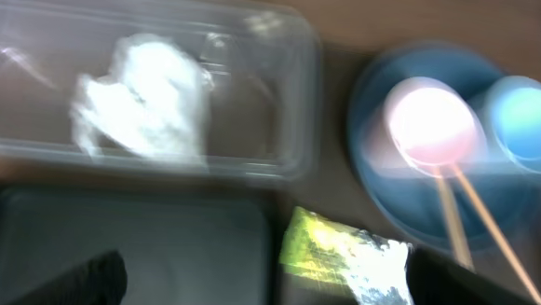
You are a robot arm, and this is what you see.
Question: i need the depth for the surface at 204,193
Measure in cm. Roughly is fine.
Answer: about 30cm

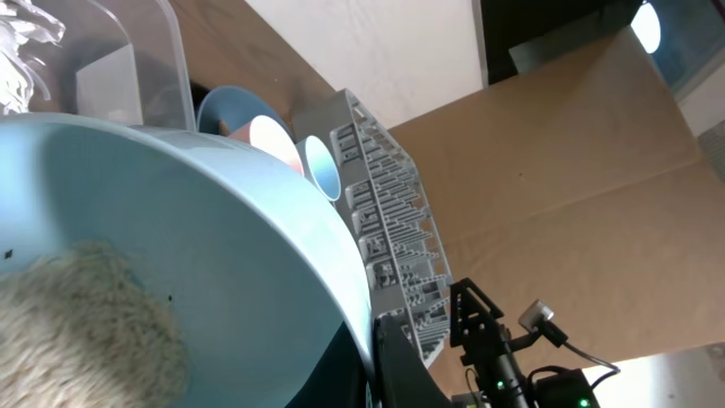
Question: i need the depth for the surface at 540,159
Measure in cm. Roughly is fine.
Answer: about 103cm

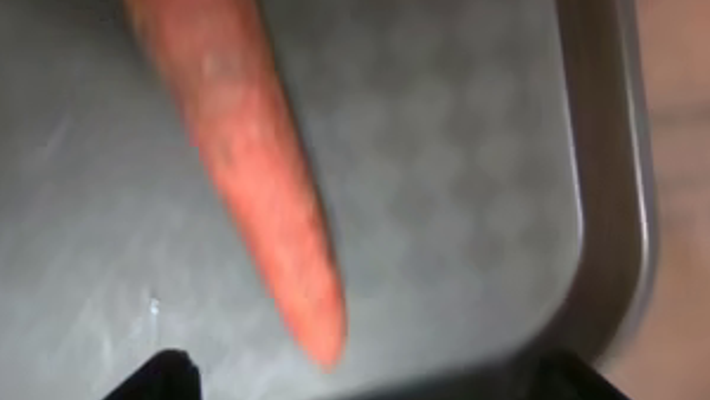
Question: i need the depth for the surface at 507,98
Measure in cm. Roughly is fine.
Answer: about 20cm

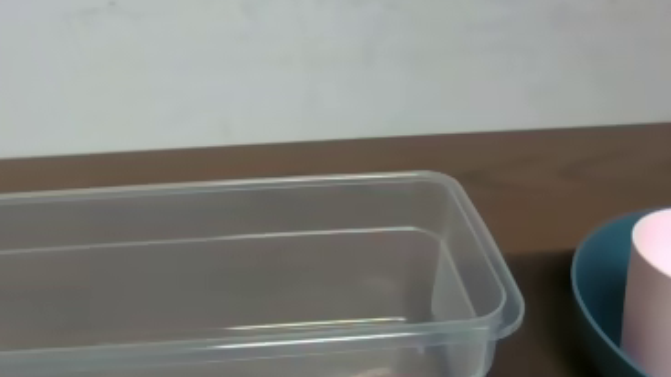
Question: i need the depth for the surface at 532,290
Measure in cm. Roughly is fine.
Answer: about 39cm

